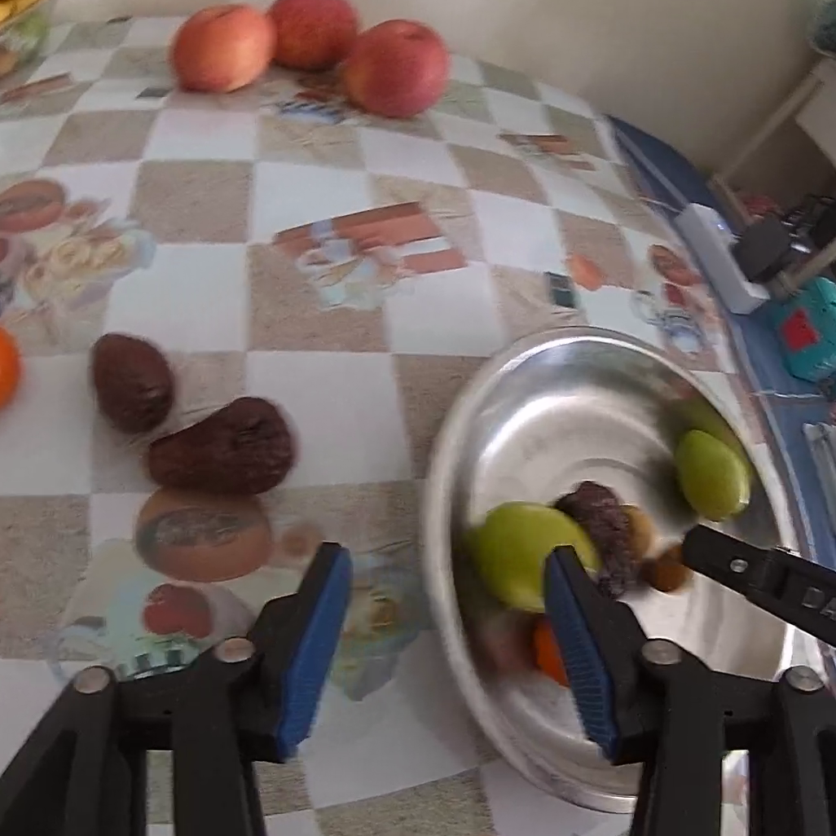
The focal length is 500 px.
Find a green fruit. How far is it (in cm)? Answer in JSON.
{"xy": [517, 534], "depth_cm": 17.7}
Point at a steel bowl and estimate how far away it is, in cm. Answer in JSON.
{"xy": [566, 406], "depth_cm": 25.5}
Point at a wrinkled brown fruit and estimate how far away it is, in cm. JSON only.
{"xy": [240, 451], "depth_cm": 15.7}
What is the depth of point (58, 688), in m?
0.116
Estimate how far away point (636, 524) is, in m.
0.217
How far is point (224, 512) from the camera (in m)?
0.172
